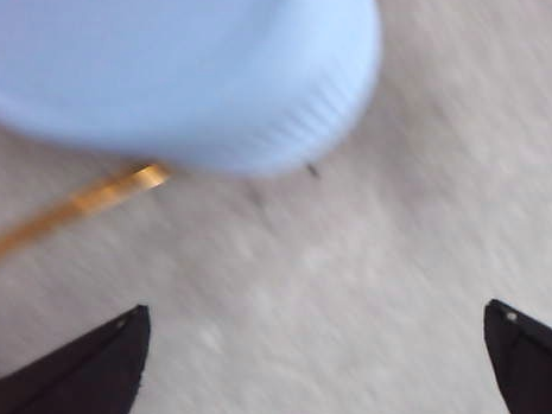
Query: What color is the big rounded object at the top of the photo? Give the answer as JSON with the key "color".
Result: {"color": "light blue"}
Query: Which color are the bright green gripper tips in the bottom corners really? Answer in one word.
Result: Black
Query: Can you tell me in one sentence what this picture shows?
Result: A blurry close-up from a gripper camera shows a smooth, rounded object and part of a thin, shiny strip on a pale surface, with the dark tips of the gripper at the bottom corners.
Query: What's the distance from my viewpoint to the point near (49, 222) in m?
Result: 0.21 metres.
